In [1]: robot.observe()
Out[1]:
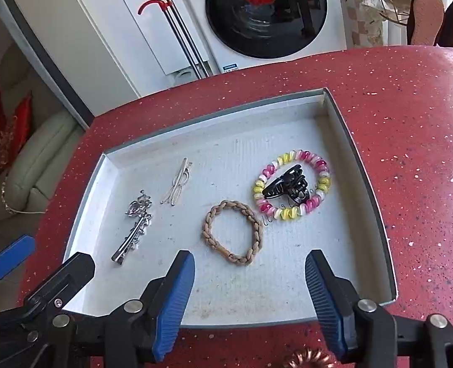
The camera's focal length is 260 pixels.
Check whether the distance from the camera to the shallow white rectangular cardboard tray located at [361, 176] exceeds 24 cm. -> no
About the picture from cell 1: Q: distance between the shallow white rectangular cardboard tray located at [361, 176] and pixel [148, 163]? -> Approximately 24.9 cm.
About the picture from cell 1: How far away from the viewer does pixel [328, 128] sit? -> Looks like 24.6 cm.
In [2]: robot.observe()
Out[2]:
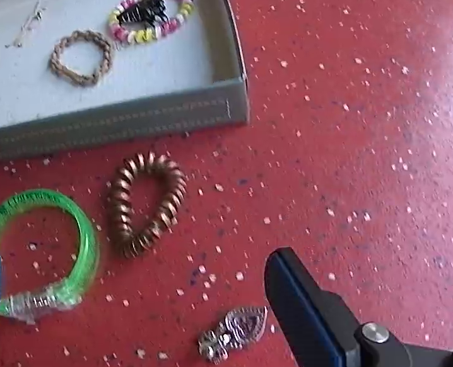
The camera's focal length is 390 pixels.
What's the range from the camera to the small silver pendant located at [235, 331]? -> Maybe 16.6 cm.
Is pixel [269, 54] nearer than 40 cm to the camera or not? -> yes
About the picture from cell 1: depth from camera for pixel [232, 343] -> Around 16.3 cm.
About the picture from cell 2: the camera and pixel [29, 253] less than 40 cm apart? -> yes
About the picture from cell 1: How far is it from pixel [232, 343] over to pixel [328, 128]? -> Around 21.9 cm, point to point.
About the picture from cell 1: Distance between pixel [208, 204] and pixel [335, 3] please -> Best guess: 107.7 cm.
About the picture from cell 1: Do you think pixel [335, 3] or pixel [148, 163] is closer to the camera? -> Pixel [148, 163] is in front.
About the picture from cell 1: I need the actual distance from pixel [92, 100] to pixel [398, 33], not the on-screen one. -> Around 135.9 cm.
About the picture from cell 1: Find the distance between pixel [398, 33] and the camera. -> The camera is 79.6 cm from pixel [398, 33].
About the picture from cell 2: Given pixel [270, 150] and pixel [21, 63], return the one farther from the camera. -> It's pixel [21, 63].
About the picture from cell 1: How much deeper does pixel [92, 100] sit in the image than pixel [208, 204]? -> Just about 71.5 cm.
